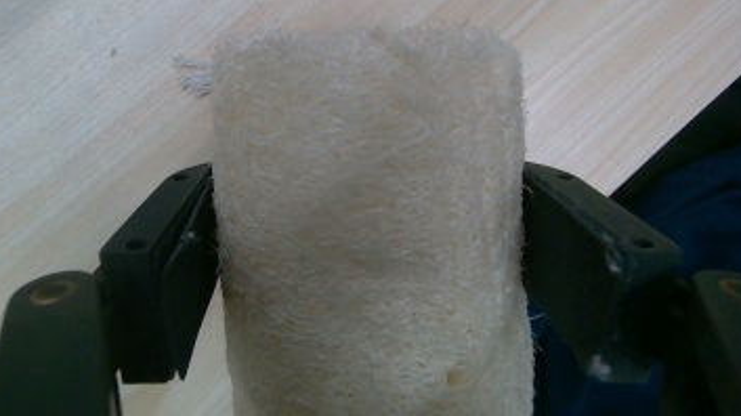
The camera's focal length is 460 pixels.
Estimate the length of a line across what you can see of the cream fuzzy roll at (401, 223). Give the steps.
True size ~ 5.6 cm
Endpoints: (220, 230), (520, 219)
Size in pixels = sqrt((520 - 220)**2 + (230 - 219)**2) = 300 px
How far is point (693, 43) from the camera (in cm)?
18.6
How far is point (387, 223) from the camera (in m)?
0.076
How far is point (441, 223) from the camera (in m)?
0.076
